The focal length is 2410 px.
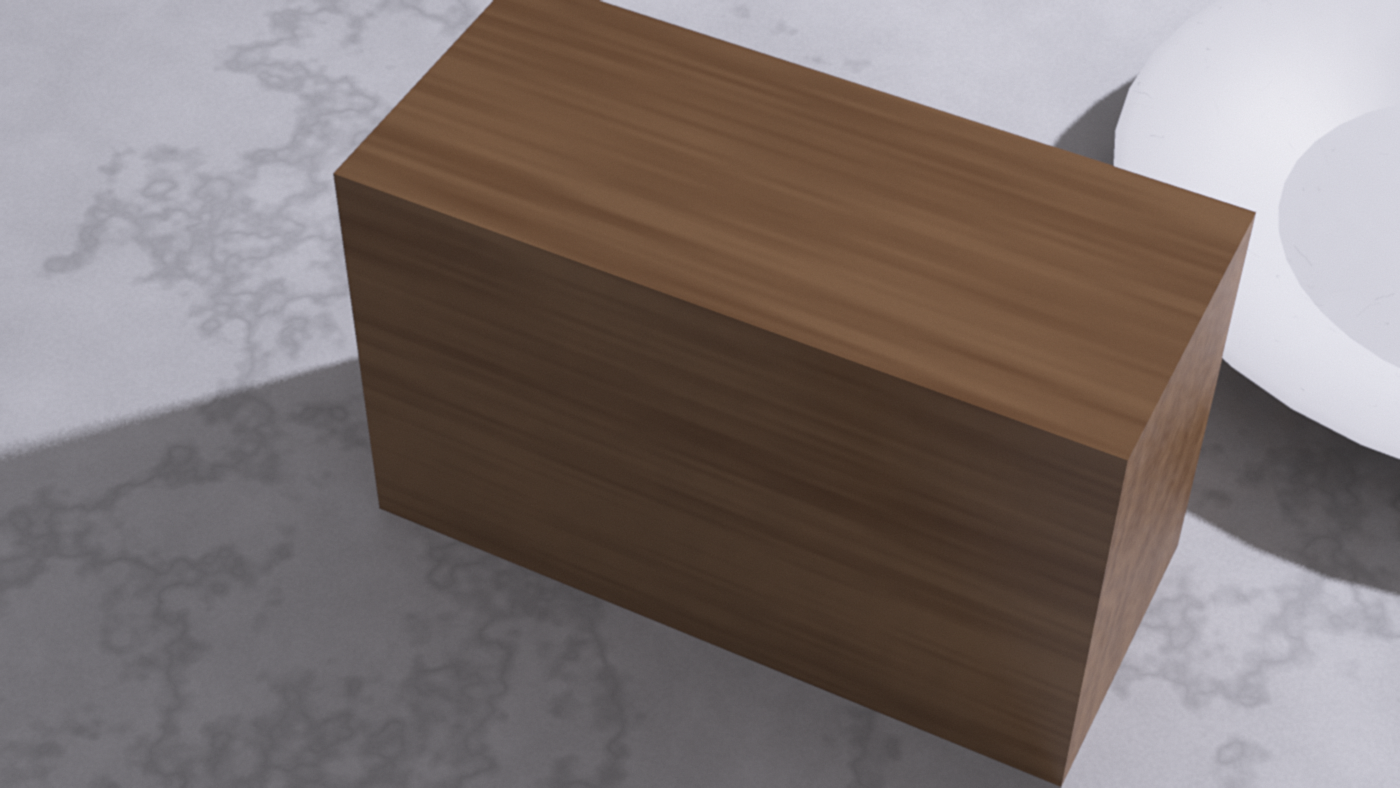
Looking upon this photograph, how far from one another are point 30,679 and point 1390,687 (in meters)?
0.242

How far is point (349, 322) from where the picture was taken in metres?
0.491

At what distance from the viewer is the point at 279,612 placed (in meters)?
0.439

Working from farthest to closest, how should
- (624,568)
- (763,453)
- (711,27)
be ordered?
1. (711,27)
2. (624,568)
3. (763,453)

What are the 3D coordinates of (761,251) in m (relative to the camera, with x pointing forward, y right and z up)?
(0.383, 0.010, 0.023)

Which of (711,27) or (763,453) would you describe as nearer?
(763,453)

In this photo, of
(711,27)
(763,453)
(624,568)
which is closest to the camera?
(763,453)

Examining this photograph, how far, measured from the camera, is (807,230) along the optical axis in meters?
0.387

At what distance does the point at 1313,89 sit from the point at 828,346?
0.682ft

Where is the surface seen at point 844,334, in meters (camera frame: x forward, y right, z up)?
(0.371, 0.022, 0.009)

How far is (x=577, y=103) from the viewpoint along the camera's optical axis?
40.8cm

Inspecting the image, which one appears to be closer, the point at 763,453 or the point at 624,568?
the point at 763,453

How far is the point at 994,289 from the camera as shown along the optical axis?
37.8 cm

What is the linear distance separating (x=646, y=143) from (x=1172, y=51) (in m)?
0.170

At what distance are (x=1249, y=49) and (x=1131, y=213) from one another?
158 millimetres

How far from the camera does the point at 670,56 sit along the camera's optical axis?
1.367ft

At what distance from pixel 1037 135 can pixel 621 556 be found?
6.32 inches

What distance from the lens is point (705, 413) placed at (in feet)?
1.285

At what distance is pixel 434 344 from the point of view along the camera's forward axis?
1.357ft

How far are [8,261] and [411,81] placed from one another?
0.099 meters

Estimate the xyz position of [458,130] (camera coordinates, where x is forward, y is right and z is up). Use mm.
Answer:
(403, -40, 44)

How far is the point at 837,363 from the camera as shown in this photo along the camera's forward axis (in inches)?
14.51

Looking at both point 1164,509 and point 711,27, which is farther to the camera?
point 711,27
